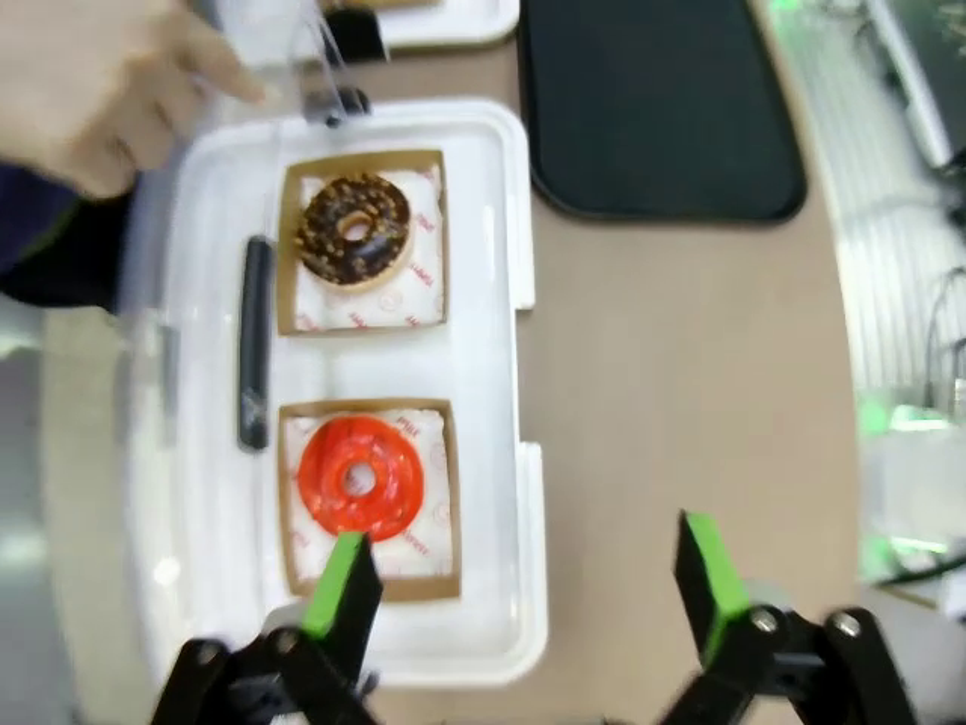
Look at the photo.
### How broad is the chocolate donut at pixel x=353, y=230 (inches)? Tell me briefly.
About 3.6 inches across.

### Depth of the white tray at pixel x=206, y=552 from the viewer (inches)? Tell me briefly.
Depth: 15.7 inches.

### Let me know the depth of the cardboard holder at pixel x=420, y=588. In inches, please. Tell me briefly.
Around 15.0 inches.

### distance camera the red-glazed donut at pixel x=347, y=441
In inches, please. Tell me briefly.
I'd say 14.7 inches.

